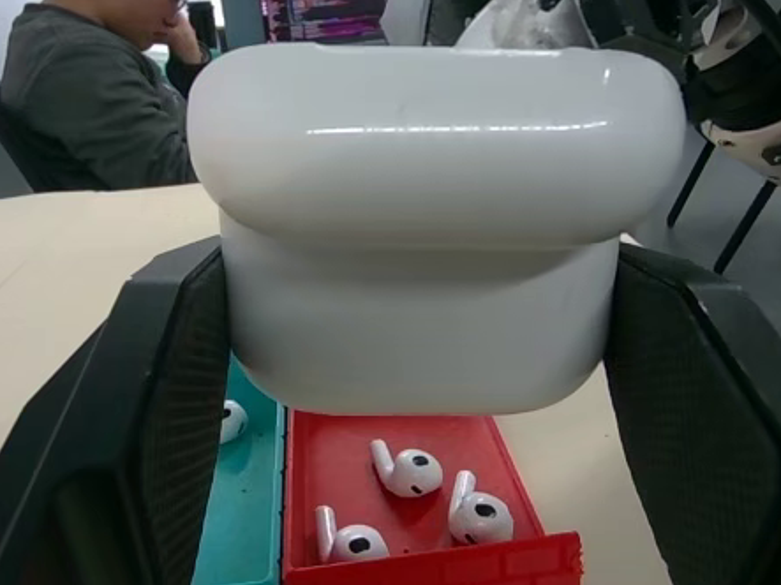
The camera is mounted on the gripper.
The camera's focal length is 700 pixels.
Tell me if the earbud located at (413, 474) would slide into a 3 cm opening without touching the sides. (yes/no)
Yes

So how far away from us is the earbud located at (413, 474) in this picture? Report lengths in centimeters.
24.8 cm

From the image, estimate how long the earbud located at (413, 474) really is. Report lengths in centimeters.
2.6 cm

